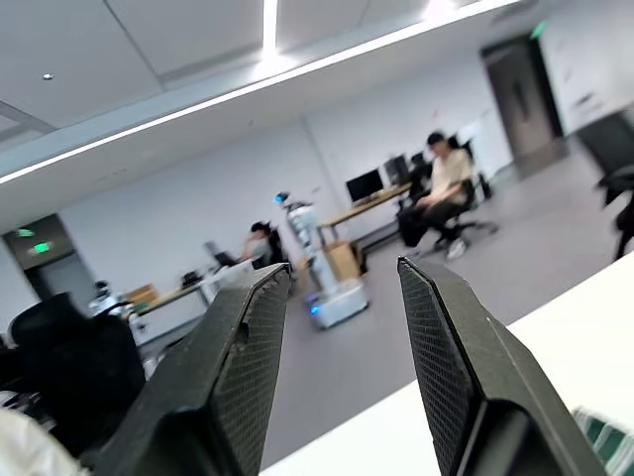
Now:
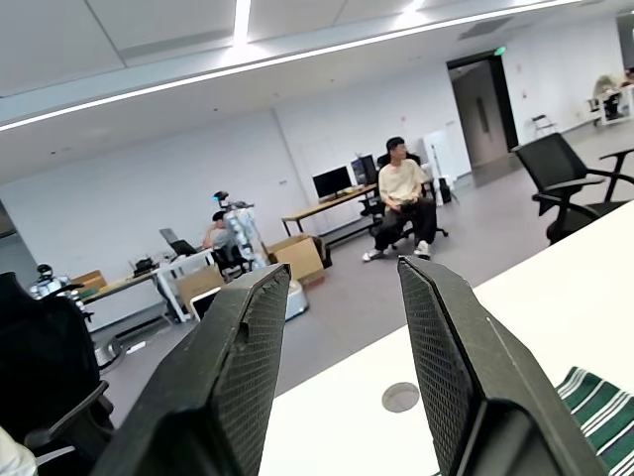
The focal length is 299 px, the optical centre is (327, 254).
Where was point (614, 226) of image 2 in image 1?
out of view
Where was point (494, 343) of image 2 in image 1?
on the gripper
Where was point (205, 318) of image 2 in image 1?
on the gripper
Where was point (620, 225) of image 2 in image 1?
out of view
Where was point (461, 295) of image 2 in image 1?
on the gripper
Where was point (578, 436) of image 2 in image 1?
on the gripper
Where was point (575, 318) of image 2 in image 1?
out of view
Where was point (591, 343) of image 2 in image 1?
out of view
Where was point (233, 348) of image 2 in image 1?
on the gripper
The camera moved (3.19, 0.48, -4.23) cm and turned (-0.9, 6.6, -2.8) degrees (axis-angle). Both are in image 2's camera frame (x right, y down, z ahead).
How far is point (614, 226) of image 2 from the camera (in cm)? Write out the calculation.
Same point in image 1: out of view, so can't triangulate
Depth: about 61.0 cm
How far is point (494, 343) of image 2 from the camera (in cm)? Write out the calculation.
Same point in image 1: it moves with the camera, so can't triangulate
Depth: about 6.0 cm
